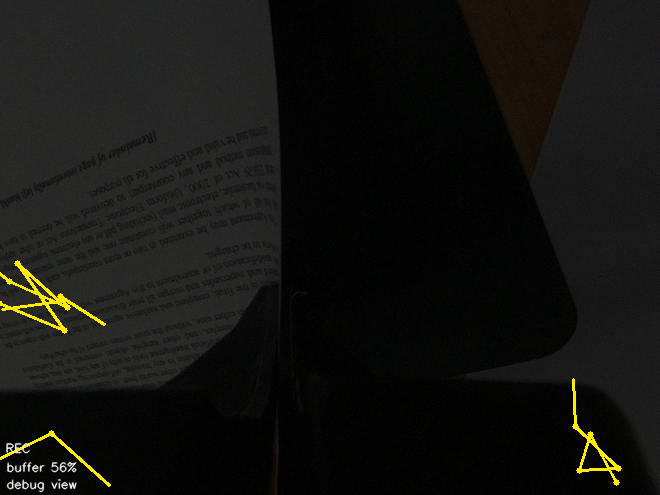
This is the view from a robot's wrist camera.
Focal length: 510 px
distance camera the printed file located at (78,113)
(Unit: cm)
13.8 cm.
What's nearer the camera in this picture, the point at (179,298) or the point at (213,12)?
The point at (213,12).
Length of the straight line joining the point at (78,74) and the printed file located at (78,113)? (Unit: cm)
1.1 cm.
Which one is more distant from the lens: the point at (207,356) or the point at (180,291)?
The point at (180,291).
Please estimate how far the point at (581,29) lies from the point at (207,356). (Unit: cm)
9.8 cm.
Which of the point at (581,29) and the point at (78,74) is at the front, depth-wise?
The point at (581,29).
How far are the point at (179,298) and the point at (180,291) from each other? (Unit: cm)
0.3 cm.
